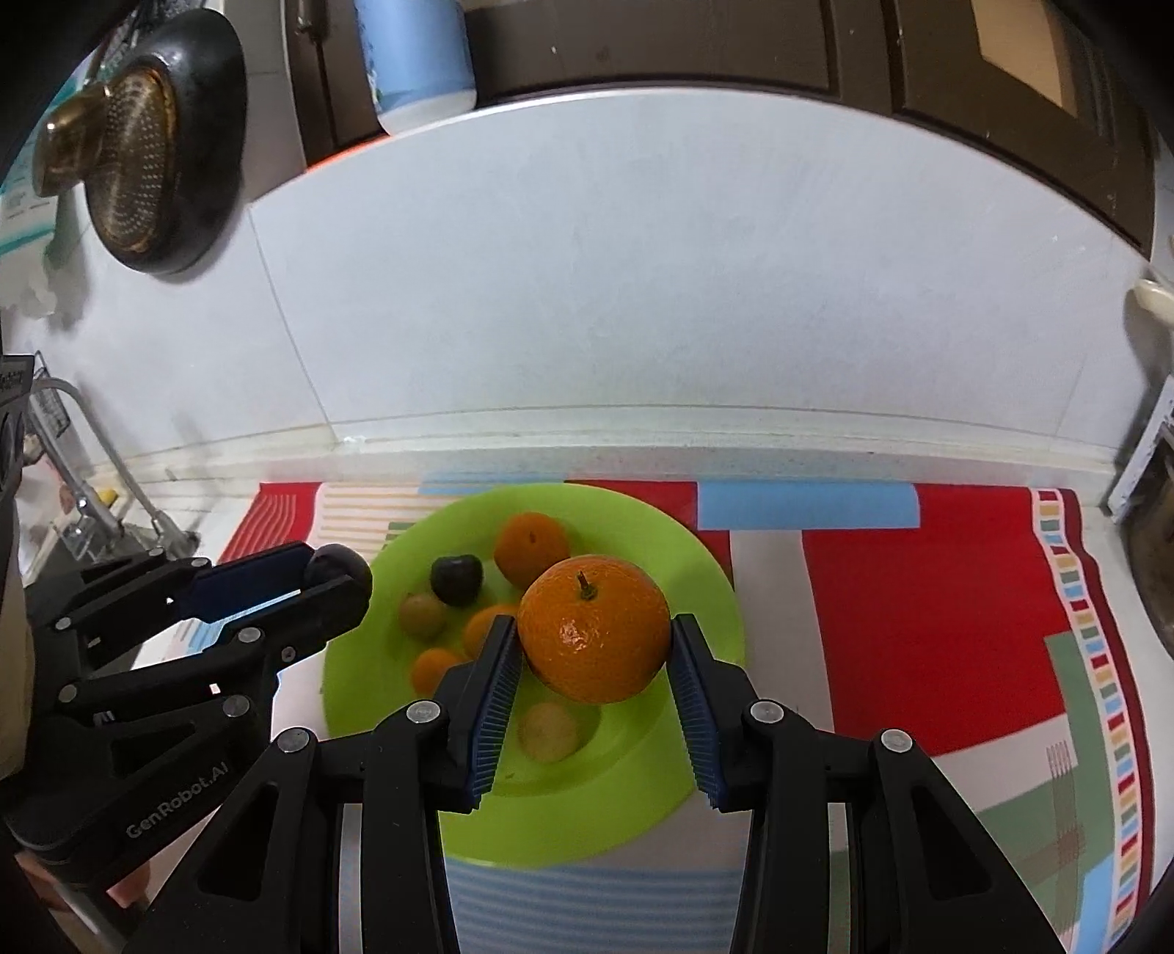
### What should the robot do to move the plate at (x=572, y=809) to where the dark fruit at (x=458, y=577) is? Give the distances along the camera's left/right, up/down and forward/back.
0.063m to the left, 0.087m up, 0.077m forward.

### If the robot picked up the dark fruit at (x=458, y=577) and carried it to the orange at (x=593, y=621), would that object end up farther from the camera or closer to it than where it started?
Closer.

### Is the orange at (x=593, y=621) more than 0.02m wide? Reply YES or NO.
YES.

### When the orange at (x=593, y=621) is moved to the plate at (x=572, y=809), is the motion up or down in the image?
Down.

